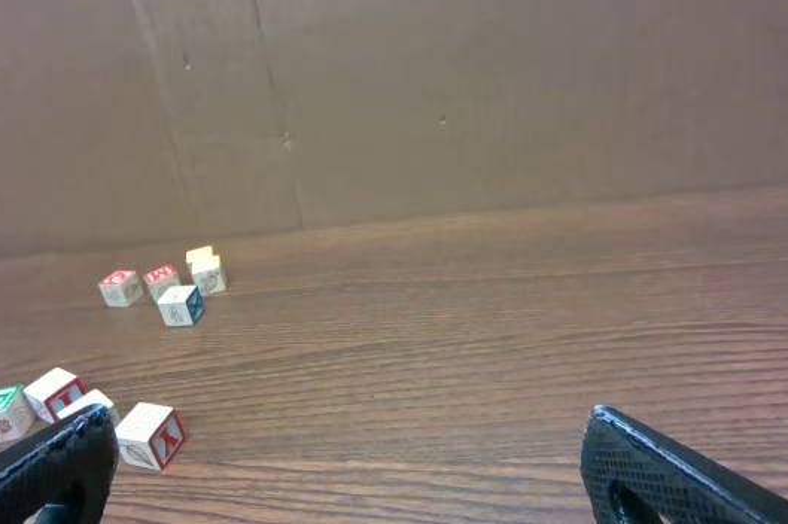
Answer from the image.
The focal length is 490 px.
**tell me up or down in the wrist image to point at the whitish block at column 149, row 432**
Down.

**Which side would I find the pale wooden block at column 179, row 302 on relative to my fingers, left or right?**
Left.

**Sideways, where's the white block at column 57, row 389 compared to the fingertips?**
Left: 22.6 cm.

**Looking at the image, is the whitish block at column 149, row 432 situated on the gripper's left or right?**
Left.

**Going 13 cm along the direction the fingers point: short of the whitish block at column 149, row 432 still? True or false?**
True.

